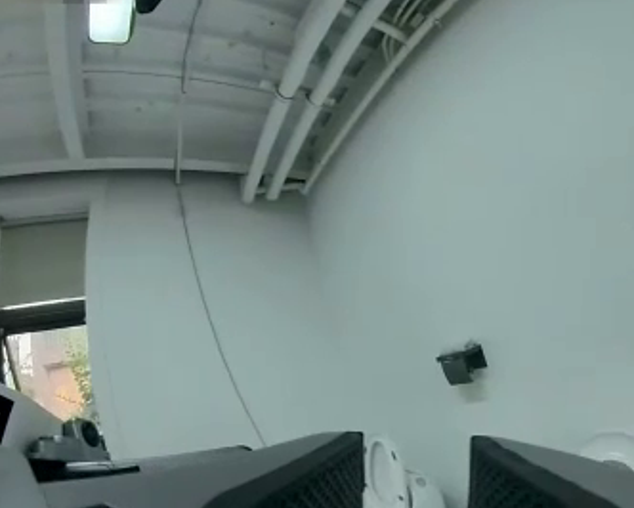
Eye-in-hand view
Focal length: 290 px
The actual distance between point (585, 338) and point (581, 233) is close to 33 cm.
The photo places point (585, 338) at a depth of 59 cm.
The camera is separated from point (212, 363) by 170 cm.
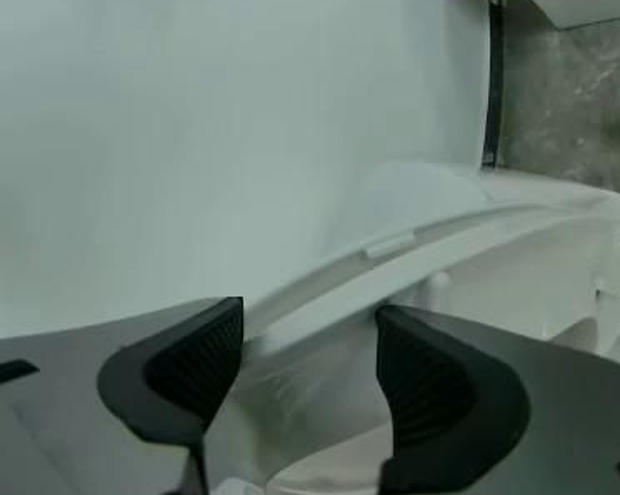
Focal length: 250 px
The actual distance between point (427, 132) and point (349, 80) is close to 23 cm.
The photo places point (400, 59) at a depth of 39 cm.
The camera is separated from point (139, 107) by 27 cm.
